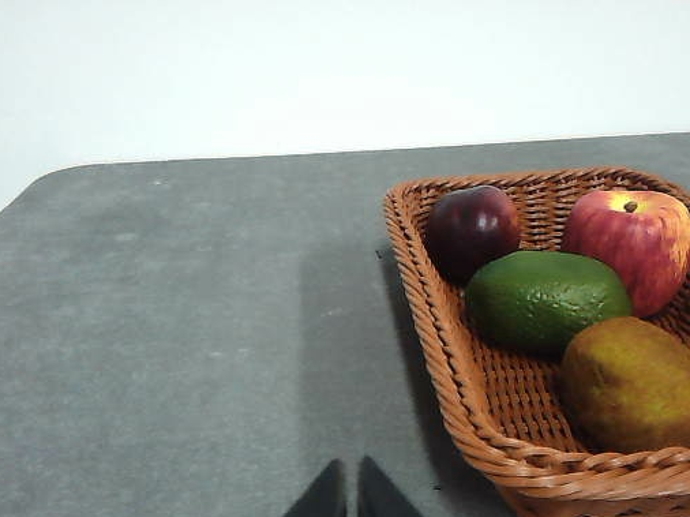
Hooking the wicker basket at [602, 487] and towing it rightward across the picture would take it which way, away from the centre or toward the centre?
away from the centre
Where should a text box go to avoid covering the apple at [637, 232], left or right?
left
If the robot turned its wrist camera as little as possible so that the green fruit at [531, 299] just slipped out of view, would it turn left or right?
left
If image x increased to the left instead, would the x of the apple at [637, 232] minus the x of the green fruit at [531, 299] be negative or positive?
negative
